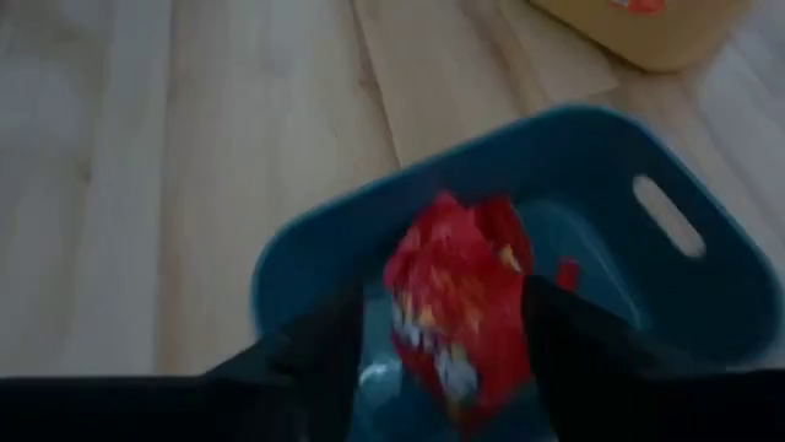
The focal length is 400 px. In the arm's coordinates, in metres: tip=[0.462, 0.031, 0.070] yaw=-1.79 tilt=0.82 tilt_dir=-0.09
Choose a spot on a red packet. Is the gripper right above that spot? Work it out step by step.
Red packet: at (461, 307)
Spot straight below the gripper: (440, 319)
Error right in the image ~ 0.008 m
Error up in the image ~ 0.004 m
Image right, in the arm's axes = (cos(yaw), sin(yaw)) = (cos(-1.79), sin(-1.79)) = (-0.217, -0.976)
Image up, in the arm's axes = (-sin(yaw), cos(yaw)) = (0.976, -0.217)
Move = error right * image right + error up * image up = 0.008 * (-0.217, -0.976) + 0.004 * (0.976, -0.217) = (0.002, -0.009) m
Goal = tip + move = (0.462, 0.031) + (0.002, -0.009) = (0.464, 0.022) m
Distance to move = sqrt(0.002**2 + (-0.009)**2) = 0.009 m
Lined up (within 0.02 m)? 0.009 < 0.02, so yes
